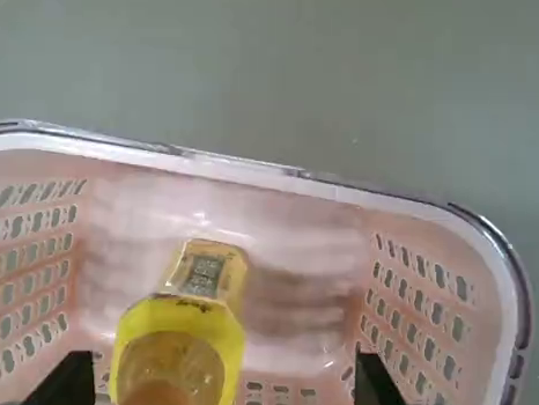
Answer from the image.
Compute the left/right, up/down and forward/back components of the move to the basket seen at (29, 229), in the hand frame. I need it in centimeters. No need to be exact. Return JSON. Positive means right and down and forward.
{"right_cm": -14, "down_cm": -2, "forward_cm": 14}

